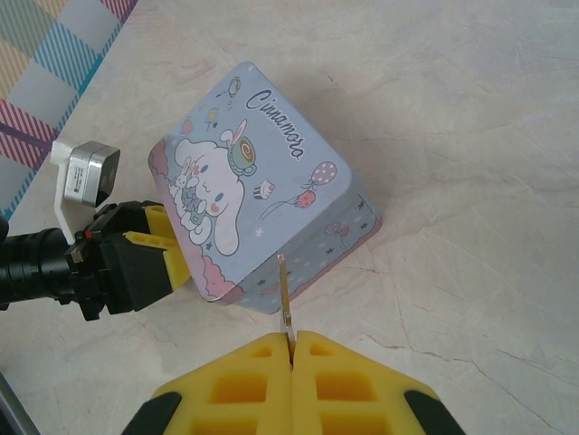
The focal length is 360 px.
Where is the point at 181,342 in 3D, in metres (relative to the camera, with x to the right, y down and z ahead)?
(-0.095, 0.113, 0.324)

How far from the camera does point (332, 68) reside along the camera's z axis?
1.175ft

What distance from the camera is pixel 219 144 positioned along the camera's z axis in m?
0.272

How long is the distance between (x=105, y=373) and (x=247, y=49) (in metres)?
0.401

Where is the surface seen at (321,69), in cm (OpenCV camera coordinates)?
(3.7, -15.4, 36.5)

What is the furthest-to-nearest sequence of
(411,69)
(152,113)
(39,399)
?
1. (152,113)
2. (39,399)
3. (411,69)

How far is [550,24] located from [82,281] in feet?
1.302

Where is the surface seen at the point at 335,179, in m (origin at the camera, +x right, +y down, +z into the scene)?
(0.030, -0.023, 0.215)

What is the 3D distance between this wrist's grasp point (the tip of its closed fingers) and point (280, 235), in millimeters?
129

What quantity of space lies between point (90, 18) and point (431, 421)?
861 millimetres

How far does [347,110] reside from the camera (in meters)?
0.328

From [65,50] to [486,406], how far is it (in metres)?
0.826

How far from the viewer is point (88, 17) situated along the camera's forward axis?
68.5 cm

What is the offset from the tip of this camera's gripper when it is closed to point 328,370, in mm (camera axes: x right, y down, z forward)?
(7, -4, -21)

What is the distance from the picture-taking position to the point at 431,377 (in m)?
0.218

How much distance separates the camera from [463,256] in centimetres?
23.5

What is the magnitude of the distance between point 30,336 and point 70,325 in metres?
0.079

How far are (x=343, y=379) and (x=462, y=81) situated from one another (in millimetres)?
285

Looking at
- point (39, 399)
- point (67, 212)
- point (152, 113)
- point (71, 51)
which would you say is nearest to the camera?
point (67, 212)

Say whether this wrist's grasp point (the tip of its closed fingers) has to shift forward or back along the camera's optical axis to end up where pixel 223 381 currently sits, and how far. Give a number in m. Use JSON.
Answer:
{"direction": "back", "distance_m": 0.021}

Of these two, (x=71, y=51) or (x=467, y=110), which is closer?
(x=467, y=110)

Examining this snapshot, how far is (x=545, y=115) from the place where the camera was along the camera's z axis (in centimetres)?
24.2

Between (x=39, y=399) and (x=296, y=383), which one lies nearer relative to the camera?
(x=296, y=383)

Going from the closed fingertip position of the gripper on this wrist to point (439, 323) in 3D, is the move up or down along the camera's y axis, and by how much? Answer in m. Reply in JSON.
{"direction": "down", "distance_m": 0.032}

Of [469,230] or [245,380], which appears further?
[469,230]

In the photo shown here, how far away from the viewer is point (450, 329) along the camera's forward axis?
223 mm

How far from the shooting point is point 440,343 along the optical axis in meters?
0.223
